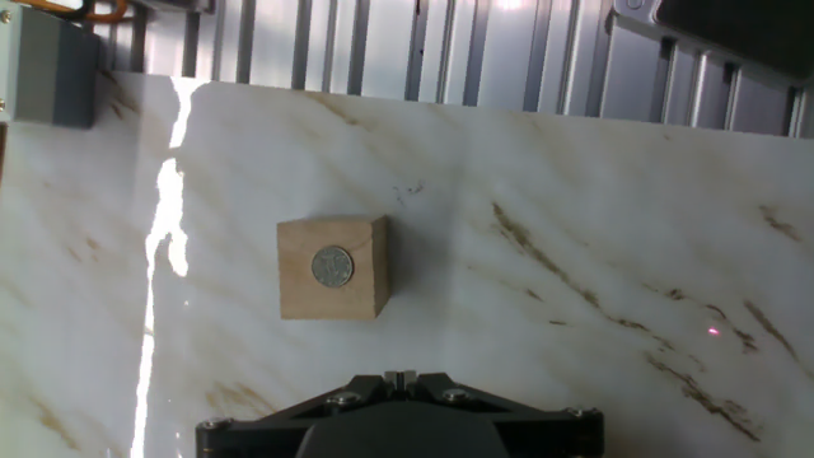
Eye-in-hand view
1. With the camera at the origin and axes x right, y down, z forward, what are the coordinates of the coin in centimetres?
(-4.6, 2.5, 34.1)
